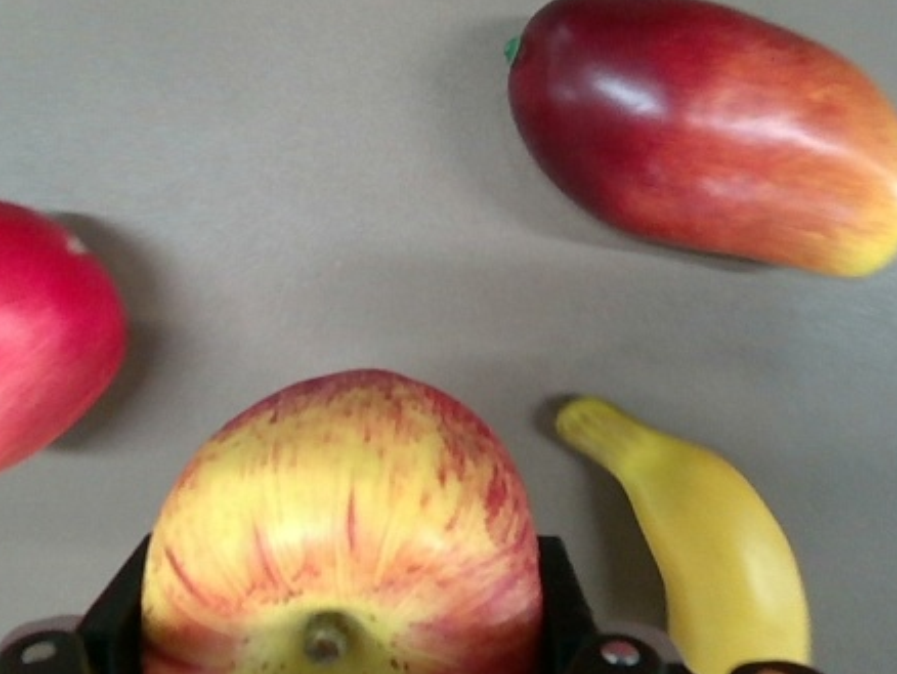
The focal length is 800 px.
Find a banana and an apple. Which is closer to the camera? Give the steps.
Banana: at (734, 588), depth ≈ 22.8 cm
Apple: at (343, 588), depth ≈ 11.4 cm
Depths: 11.4 < 22.8
Closer to the camera: apple
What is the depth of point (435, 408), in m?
0.14
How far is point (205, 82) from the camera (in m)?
0.26
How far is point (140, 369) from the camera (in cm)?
26.4
